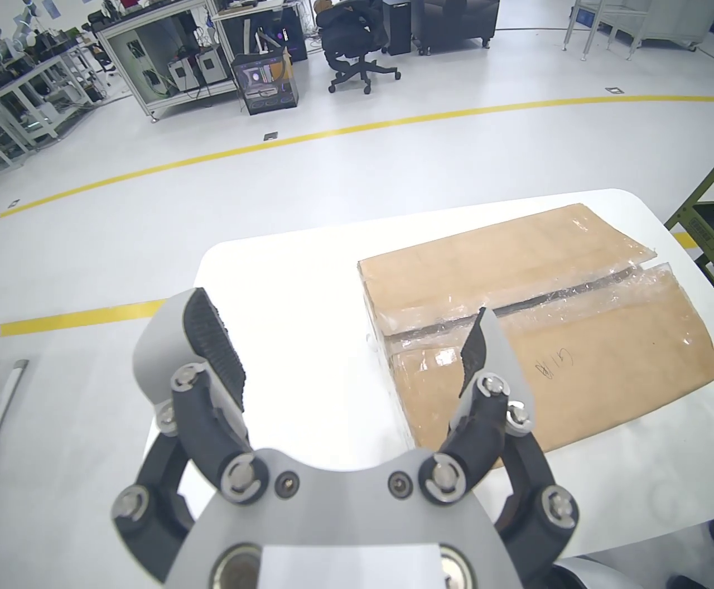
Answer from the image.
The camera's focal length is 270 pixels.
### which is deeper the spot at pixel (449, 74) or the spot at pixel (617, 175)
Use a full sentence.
For the spot at pixel (449, 74) versus the spot at pixel (617, 175), the deeper object is the spot at pixel (449, 74).

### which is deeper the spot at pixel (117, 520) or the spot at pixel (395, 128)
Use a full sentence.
For the spot at pixel (117, 520) versus the spot at pixel (395, 128), the deeper object is the spot at pixel (395, 128).

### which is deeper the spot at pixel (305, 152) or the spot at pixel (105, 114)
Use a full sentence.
For the spot at pixel (305, 152) versus the spot at pixel (105, 114), the deeper object is the spot at pixel (105, 114).

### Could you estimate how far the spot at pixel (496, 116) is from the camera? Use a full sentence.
The distance between the lens and the spot at pixel (496, 116) is 194 cm.

